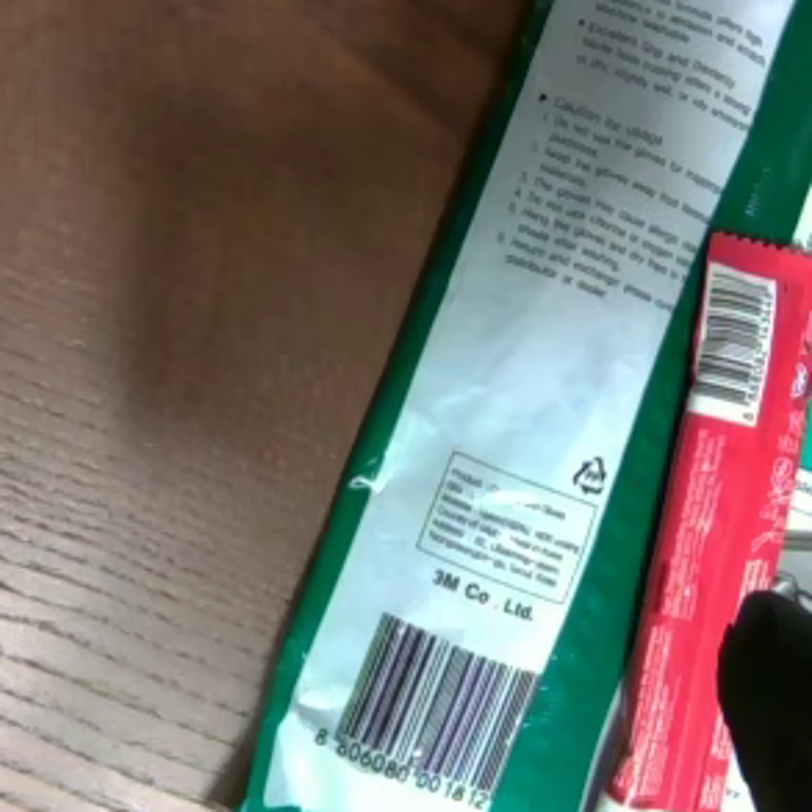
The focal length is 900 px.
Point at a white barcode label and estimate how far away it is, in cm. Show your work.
Pixel: (738, 292)
Edge pixels: (723, 416), (743, 273)
Apparent size = sqrt((743 - 723)^2 + (416 - 273)^2) = 144 px
True size: about 3.1 cm
Distance = focal length * true size / apparent size = 900 * 3.1 / 144 = 19.4 cm
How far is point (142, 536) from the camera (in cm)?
19.5
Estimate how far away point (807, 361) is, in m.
0.196
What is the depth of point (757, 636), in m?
0.088
